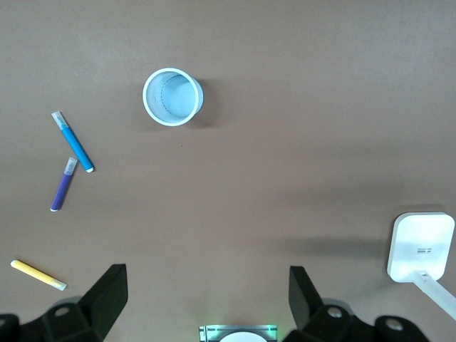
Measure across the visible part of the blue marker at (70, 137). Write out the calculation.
True size: about 13.3 cm
Opposite edges: (55, 112), (91, 171)
Size in the image = sqrt((91 - 55)^2 + (171 - 112)^2) = 69 px
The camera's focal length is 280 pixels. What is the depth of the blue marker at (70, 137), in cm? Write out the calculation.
Distance = focal length * true size / size in the image = 280 * 13.3 / 69 = 54.0 cm
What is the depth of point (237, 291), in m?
0.650
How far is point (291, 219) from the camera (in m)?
0.593
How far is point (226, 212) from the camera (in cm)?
59.3
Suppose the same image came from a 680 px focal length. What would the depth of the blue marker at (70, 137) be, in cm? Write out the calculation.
Distance = focal length * true size / size in the image = 680 * 13.3 / 69 = 131.1 cm
